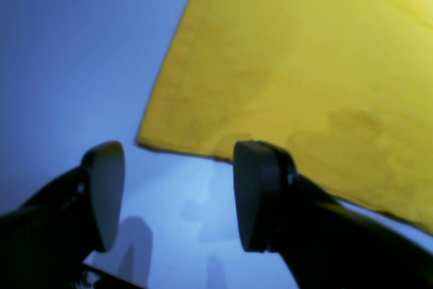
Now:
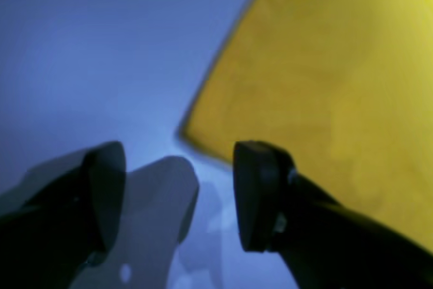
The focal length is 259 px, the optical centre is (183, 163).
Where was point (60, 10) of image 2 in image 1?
[40, 88]
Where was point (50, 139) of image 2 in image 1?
[47, 159]
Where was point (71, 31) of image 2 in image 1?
[48, 97]
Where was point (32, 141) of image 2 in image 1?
[37, 163]
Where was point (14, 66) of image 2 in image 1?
[20, 125]
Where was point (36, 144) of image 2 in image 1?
[40, 164]
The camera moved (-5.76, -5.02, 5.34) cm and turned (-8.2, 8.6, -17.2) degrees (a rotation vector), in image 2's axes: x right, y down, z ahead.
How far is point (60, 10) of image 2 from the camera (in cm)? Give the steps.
In image 1: (40, 88)
Lens distortion: small
Corrected for the turn = (40, 88) rotated by (8.2, -8.6, 17.2) degrees = (13, -17)
Shift in x = 13 - 60 = -47 px
Pixels from centre = 13 - 183 = -170 px
Depth = (focal length · move right - pixels from centre · move ahead) / shift = (259 · (-5.76) - (-170) · 5.34) / (-47) = (-1491.84 - (-907.8)) / (-47) = -584.04 / (-47) = 12.4 cm
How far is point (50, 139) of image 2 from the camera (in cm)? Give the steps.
In image 1: (47, 159)
Lens distortion: small
Corrected for the turn = (47, 159) rotated by (8.2, -8.6, 17.2) degrees = (3, 68)
Shift in y = 68 - 139 = -71 px
Pixels from centre = 68 - 163 = -95 px
Depth = (focal length · move down - pixels from centre · move ahead) / shift = (259 · (-5.02) - (-95) · 5.34) / (-71) = (-1300.18 - (-507.3)) / (-71) = -792.88 / (-71) = 11.2 cm
